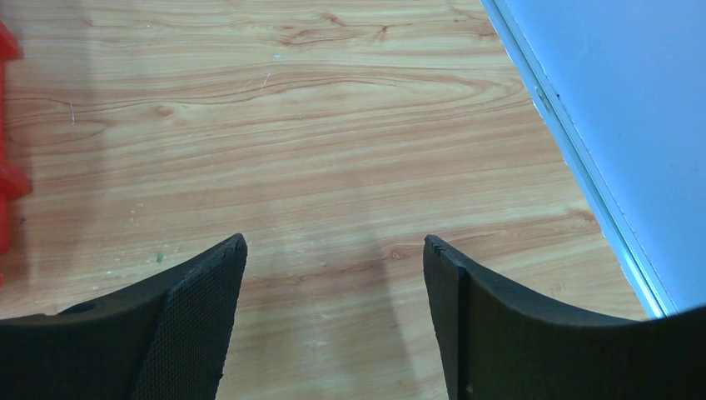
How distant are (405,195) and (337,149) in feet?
0.166

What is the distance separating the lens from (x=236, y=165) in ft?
0.673

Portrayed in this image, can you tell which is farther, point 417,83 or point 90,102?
point 417,83

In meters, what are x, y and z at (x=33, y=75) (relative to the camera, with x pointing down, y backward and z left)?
(-0.070, -0.204, 0.181)

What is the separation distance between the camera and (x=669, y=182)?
274mm

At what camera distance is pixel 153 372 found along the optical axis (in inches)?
3.09

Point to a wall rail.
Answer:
(575, 158)

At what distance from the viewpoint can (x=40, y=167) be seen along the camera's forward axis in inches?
7.23

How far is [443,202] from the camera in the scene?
222mm

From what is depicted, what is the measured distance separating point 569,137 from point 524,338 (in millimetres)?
321

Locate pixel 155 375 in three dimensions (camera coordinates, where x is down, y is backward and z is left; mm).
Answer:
(40, -79, 43)

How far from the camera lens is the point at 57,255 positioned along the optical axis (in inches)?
6.64

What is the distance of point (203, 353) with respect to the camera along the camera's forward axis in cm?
10.5

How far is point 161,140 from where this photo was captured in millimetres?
203

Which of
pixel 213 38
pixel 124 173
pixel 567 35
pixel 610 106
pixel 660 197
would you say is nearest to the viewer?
pixel 124 173

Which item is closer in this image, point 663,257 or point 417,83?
point 417,83

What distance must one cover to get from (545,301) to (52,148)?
0.771 feet

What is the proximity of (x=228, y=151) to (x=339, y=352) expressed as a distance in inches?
4.98
